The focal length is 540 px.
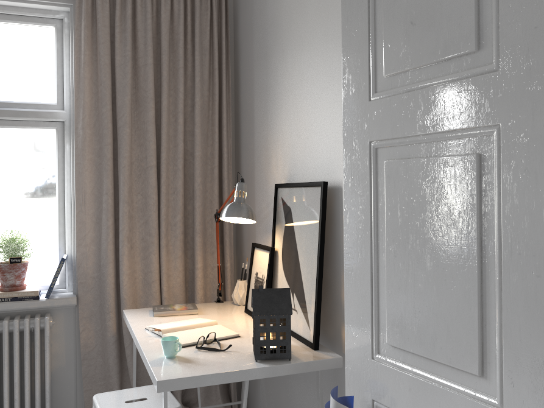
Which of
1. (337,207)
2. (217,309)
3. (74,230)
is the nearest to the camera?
(337,207)

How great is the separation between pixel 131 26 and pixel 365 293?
6.85 feet

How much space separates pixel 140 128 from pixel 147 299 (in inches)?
36.1

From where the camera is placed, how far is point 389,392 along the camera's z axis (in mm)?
1455

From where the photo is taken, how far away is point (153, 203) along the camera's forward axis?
2.87 metres

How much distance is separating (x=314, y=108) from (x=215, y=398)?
66.3 inches

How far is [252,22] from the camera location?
2845mm

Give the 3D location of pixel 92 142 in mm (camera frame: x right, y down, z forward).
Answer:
(-936, -320, 2808)

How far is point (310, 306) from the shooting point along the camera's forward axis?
204 cm

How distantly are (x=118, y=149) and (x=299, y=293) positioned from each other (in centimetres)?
130

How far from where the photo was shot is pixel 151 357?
6.27ft

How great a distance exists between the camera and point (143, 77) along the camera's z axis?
2866mm

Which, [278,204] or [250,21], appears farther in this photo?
[250,21]

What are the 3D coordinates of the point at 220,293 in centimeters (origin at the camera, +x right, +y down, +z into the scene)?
(-27, 47, 284)

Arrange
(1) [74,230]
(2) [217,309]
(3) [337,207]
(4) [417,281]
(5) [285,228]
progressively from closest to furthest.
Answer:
(4) [417,281]
(3) [337,207]
(5) [285,228]
(2) [217,309]
(1) [74,230]

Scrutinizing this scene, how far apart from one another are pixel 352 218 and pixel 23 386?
2.14 metres

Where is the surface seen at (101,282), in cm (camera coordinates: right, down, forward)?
(-89, 41, 282)

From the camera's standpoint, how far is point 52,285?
2753 mm

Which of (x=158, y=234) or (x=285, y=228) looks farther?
(x=158, y=234)

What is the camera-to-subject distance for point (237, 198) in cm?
242

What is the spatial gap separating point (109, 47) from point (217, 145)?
0.76 metres

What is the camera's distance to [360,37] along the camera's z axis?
1526mm

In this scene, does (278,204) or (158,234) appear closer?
(278,204)
